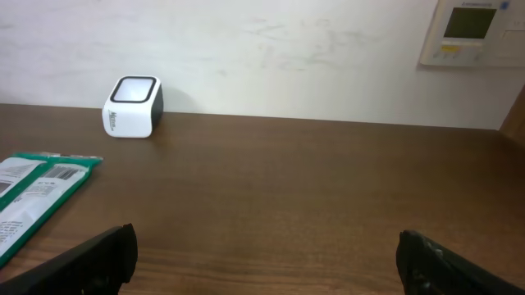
[INFO] lateral correction for the pale green packet at pixel (43,176): left
[INFO] the pale green packet at pixel (43,176) distance along gripper axis: 243 mm
